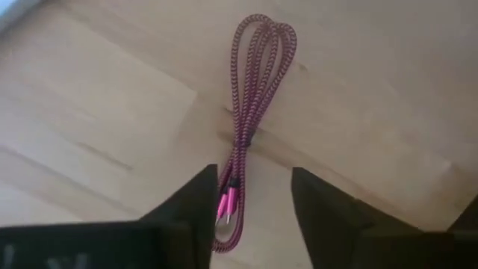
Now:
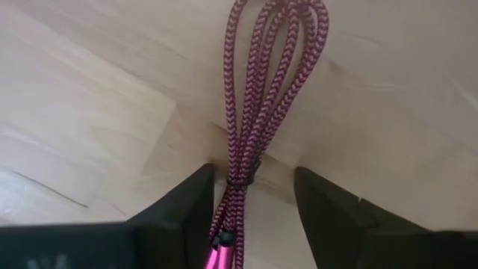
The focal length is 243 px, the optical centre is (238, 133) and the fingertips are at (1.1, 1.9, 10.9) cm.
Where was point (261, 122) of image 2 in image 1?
[255, 104]
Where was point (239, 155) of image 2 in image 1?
[241, 126]
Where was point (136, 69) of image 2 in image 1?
[165, 68]
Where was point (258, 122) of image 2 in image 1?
[254, 104]
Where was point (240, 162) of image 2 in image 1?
[242, 131]
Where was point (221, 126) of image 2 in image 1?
[228, 109]
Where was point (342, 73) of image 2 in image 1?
[307, 71]
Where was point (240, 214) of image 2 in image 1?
[242, 166]
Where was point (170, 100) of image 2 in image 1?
[192, 90]
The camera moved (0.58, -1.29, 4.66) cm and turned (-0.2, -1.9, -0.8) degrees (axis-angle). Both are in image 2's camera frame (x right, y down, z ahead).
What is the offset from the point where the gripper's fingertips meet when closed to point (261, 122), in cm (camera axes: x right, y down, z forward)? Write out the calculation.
Same point in image 1: (255, 104)
Lens distortion: small
Without the rotation = (255, 104) rotated by (0.2, 1.9, 0.8) degrees = (264, 103)
Parallax in y = 103 - 122 = -19 px
Pixels from centre = 103 - 133 = -30 px
Depth = (focal length * move down - pixels from centre * move ahead) / parallax = (243 * (-1.29) - (-30) * 4.66) / (-19) = (-313.47 - (-139.8)) / (-19) = -173.67 / (-19) = 9.1 cm
Right of the camera = (x - centre x) * depth / focal length = (261 - 238) * 9.1 / 243 = 0.9 cm
Down from the camera = (y - centre y) * depth / focal length = (122 - 133) * 9.1 / 243 = -0.4 cm
From the fingertips = (right, down, depth) - fingertips = (0.9, -0.4, 9.1) - (1.1, 1.9, 10.9) = (-0.2, -2.3, -1.8) cm
Between the fingers? no
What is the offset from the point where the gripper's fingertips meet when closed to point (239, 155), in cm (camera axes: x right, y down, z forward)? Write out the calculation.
Same point in image 1: (241, 126)
Lens distortion: small
Without the rotation = (241, 126) rotated by (0.2, 1.9, 0.8) degrees = (249, 125)
Parallax in y = 125 - 155 = -30 px
Pixels from centre = 125 - 133 = -8 px
Depth = (focal length * move down - pixels from centre * move ahead) / parallax = (243 * (-1.29) - (-8) * 4.66) / (-30) = (-313.47 - (-37.28)) / (-30) = -276.19 / (-30) = 9.2 cm
Right of the camera = (x - centre x) * depth / focal length = (239 - 238) * 9.2 / 243 = 0.0 cm
Down from the camera = (y - centre y) * depth / focal length = (155 - 133) * 9.2 / 243 = 0.8 cm
From the fingertips = (right, down, depth) - fingertips = (0.0, 0.8, 9.2) - (1.1, 1.9, 10.9) = (-1.1, -1.1, -1.7) cm
Between the fingers? maybe
